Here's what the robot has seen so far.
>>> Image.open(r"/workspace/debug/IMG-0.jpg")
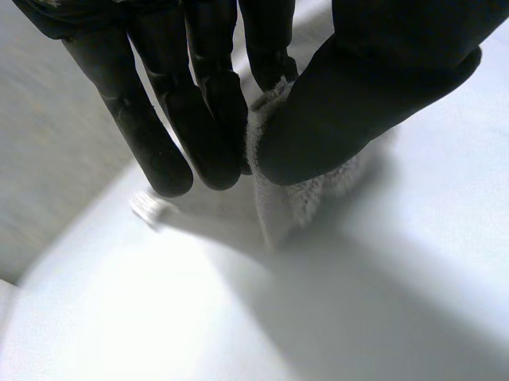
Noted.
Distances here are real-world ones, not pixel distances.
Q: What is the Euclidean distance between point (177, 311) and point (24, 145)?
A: 19.8 in
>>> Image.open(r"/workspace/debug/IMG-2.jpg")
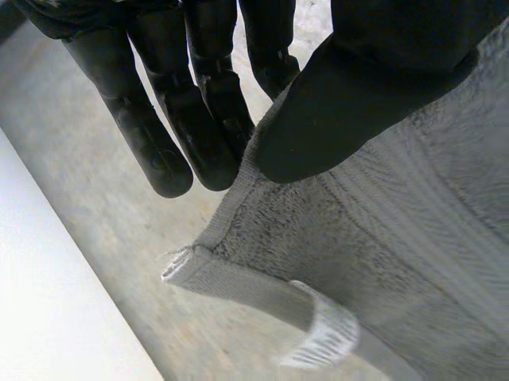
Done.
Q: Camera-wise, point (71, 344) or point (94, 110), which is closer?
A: point (71, 344)
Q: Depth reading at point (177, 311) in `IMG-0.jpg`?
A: 10.3 in
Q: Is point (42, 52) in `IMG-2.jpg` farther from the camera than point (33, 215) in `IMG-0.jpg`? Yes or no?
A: yes
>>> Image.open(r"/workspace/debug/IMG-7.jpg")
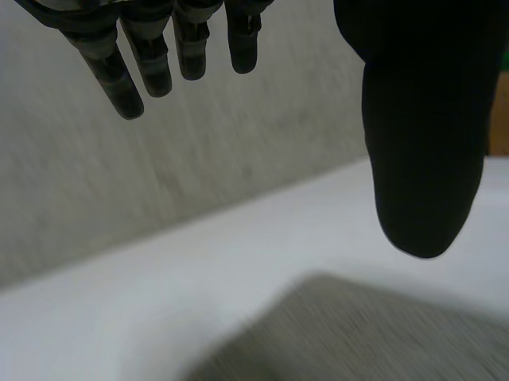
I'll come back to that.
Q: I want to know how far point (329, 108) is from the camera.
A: 31.5 in
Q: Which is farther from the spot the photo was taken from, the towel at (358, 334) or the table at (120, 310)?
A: the table
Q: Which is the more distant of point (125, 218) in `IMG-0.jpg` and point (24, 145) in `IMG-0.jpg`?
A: point (24, 145) in `IMG-0.jpg`
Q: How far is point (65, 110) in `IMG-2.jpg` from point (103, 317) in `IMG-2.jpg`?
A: 19.2 in
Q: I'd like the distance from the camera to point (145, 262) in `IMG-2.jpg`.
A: 24.5 in
